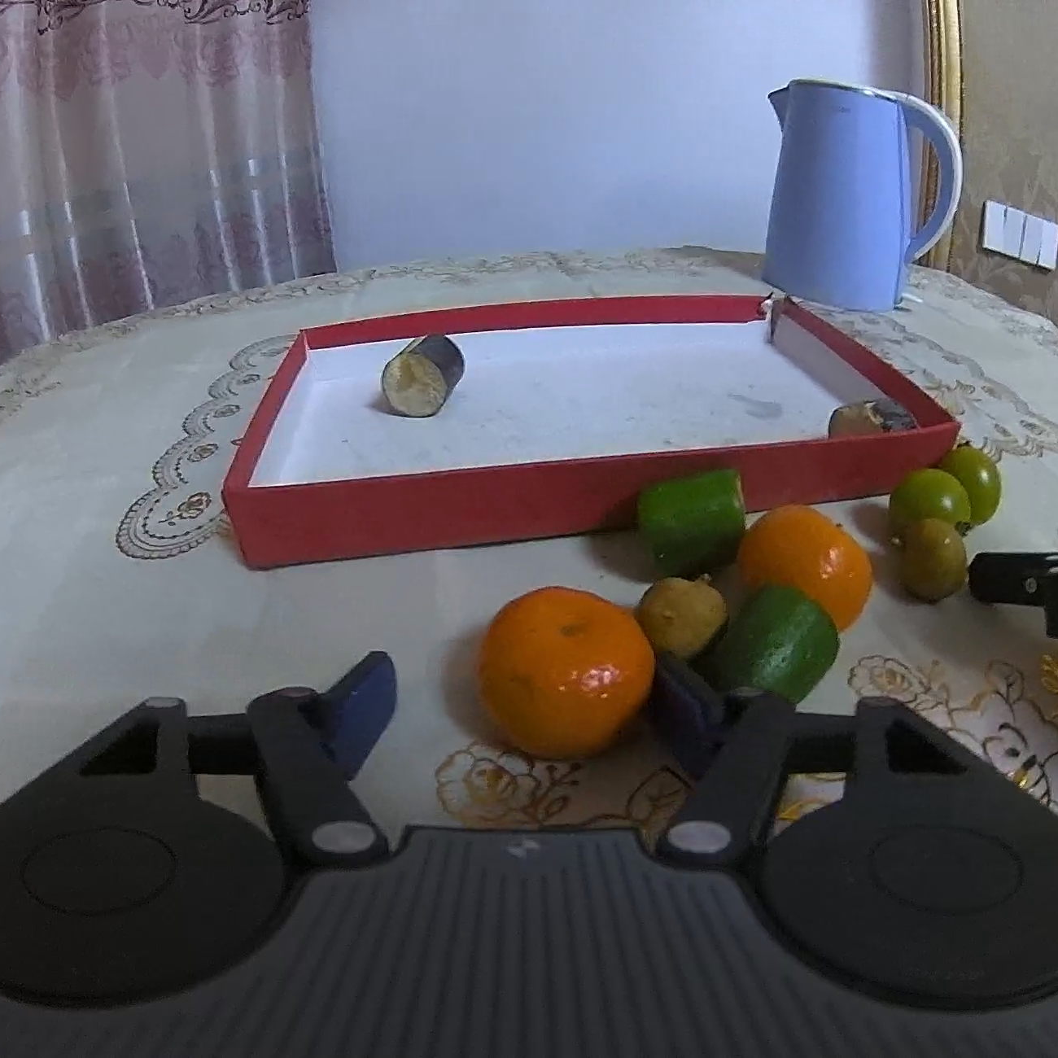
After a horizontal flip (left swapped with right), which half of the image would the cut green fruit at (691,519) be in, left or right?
left
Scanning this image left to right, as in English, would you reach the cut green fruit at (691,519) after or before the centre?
after
